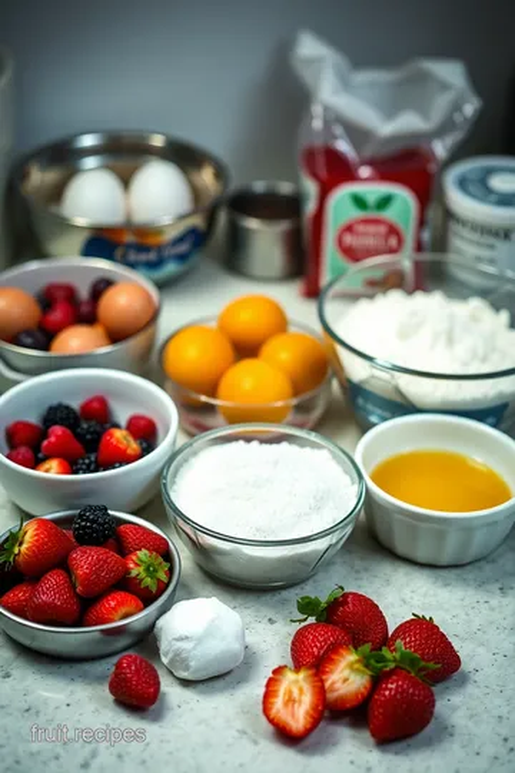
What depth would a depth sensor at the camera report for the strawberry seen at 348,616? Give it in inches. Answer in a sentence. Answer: The strawberry seen at 348,616 sits 37.7 in from the camera.
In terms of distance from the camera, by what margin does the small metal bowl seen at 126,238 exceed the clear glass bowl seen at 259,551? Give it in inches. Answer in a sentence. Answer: The depth of the small metal bowl seen at 126,238 exceeds that of the clear glass bowl seen at 259,551 by 10.2 in.
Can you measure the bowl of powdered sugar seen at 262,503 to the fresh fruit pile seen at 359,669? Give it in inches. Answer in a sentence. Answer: The straight-line distance between the bowl of powdered sugar seen at 262,503 and the fresh fruit pile seen at 359,669 is 5.4 in.
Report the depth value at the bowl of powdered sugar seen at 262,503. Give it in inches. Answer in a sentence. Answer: The z-distance from the camera to the bowl of powdered sugar seen at 262,503 is 39.8 in.
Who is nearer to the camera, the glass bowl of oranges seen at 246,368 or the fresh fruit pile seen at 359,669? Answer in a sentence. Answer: Weighing the glass bowl of oranges seen at 246,368 against the fresh fruit pile seen at 359,669 for camera distance, the nearer is the fresh fruit pile.
